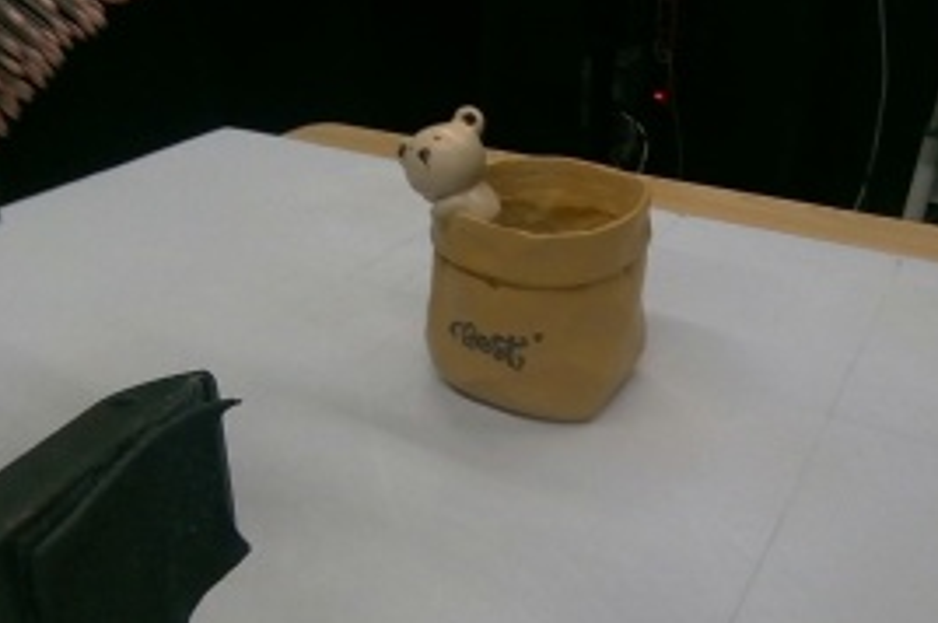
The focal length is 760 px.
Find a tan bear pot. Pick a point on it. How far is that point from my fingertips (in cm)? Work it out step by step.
Where the fingertips would meet: pixel (594, 421), depth ≈ 11.2 cm
Tan bear pot: pixel (537, 271), depth ≈ 24.5 cm
Forward = object depth − fingertip depth = 24.5 − 11.2 = 13.3 cm
Right of the fingertips ≈ -0.8 cm
Down from the fingertips ≈ -4.1 cm
Distance = √(forward² + right² + down²) = √(13.3² + (-0.8)² + (-4.1)²) = 13.9 cm
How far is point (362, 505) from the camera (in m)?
0.250
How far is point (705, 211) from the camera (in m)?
0.485
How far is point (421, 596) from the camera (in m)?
0.219
